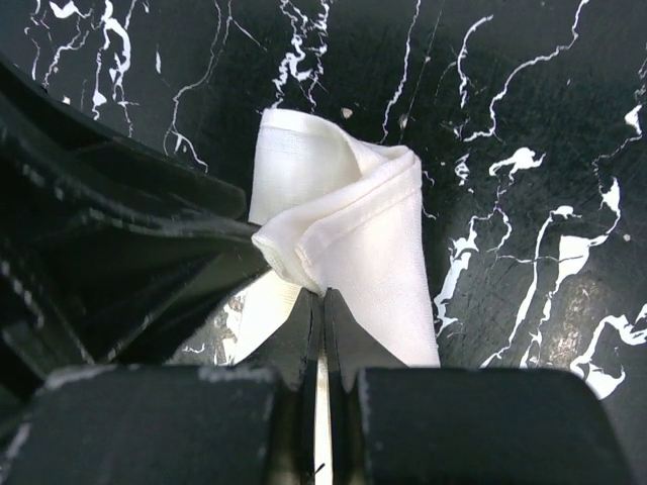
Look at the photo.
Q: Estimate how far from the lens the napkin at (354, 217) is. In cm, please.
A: Depth: 15 centimeters.
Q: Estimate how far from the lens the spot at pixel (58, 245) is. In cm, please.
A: Depth: 8 centimeters.
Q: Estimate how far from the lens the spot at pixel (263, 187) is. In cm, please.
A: Depth: 18 centimeters.
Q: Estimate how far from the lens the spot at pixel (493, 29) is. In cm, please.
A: Depth: 17 centimeters.
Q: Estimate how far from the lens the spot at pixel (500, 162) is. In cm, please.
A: Depth: 18 centimeters.
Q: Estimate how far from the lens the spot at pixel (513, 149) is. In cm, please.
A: Depth: 18 centimeters.
